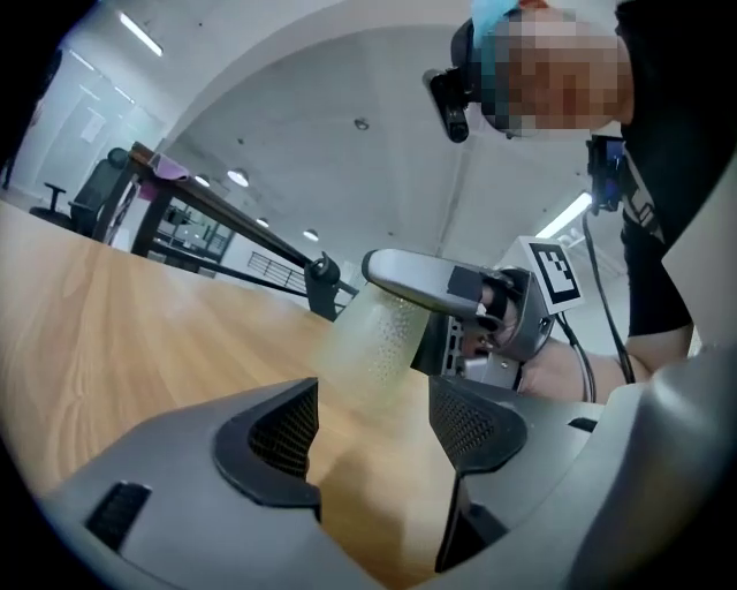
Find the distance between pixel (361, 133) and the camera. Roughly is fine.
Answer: About 2.4 m
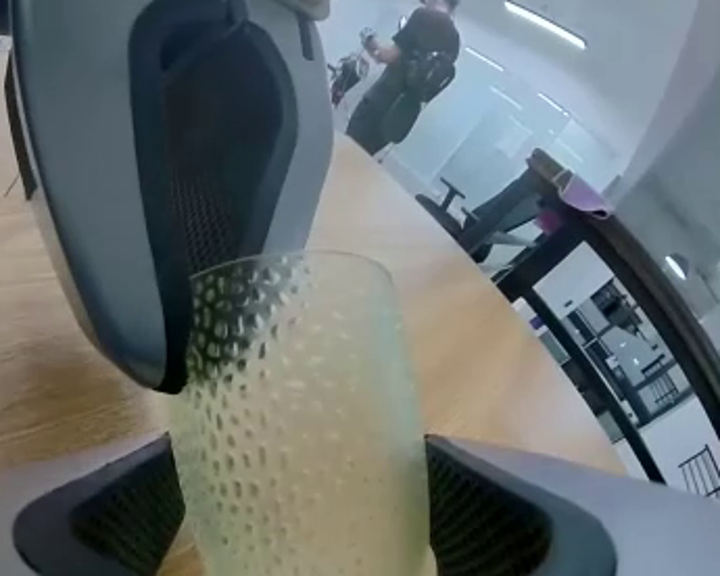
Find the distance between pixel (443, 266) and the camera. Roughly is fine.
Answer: About 0.5 m
